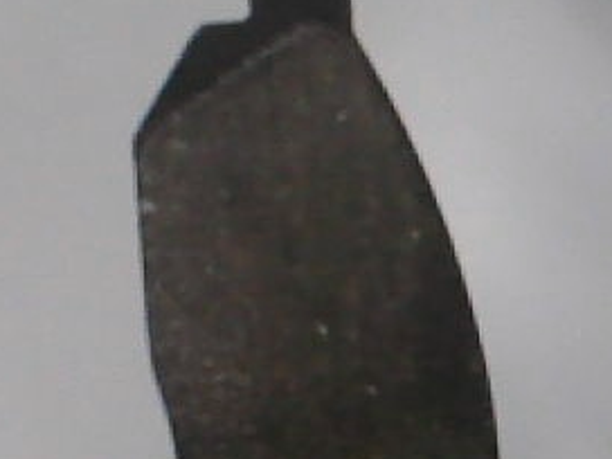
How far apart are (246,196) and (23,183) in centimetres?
136.1

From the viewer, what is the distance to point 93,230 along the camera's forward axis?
1.384 m

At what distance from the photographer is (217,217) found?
125 mm

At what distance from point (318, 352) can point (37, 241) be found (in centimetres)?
129.5

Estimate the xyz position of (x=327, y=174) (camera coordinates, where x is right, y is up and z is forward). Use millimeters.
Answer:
(2, 6, 122)

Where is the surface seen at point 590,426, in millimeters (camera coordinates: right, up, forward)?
(311, -216, 1195)

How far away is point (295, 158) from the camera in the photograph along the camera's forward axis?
12.3 centimetres

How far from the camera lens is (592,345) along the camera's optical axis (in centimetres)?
126.5

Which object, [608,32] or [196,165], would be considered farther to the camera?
[608,32]

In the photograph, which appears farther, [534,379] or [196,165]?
[534,379]

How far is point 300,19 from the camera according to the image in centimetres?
12.6

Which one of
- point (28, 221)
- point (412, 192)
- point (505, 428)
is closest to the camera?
point (412, 192)

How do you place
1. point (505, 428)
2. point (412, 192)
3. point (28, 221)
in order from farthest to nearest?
point (28, 221)
point (505, 428)
point (412, 192)

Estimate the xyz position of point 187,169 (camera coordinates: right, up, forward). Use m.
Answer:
(-0.013, 0.007, 0.126)

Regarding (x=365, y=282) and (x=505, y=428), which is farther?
(x=505, y=428)

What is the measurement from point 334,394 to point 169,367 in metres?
0.019

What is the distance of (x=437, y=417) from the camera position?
122 mm

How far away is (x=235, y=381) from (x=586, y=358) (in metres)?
1.184

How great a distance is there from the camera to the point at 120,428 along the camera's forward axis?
120.1cm

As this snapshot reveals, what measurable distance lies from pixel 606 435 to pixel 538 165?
0.404m

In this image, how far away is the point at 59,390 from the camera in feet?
4.056

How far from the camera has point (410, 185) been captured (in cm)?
12.1

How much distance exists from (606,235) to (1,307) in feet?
2.418
